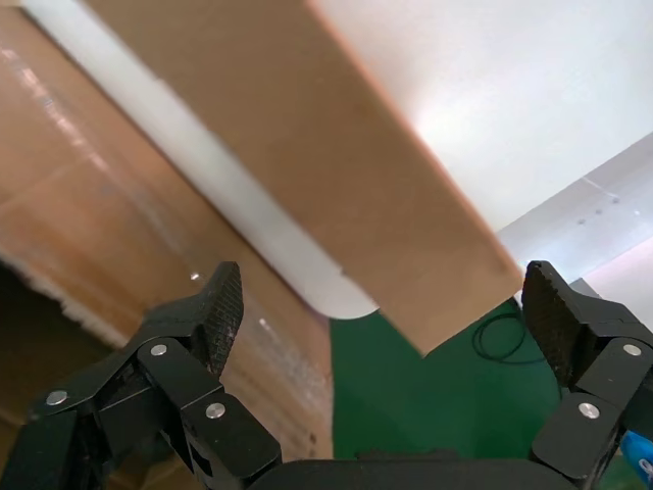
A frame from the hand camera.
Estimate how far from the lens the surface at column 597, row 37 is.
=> About 367 mm from the camera.
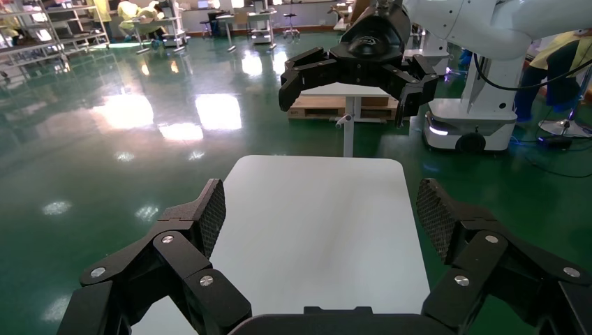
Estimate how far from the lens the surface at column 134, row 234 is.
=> About 2069 mm from the camera.
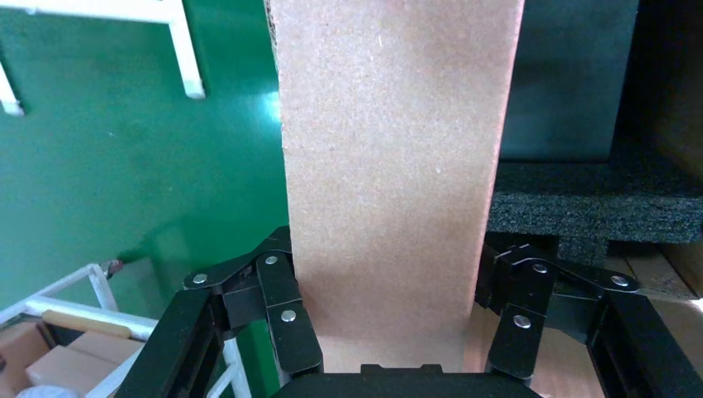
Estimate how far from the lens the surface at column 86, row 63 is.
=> About 1340 mm from the camera.
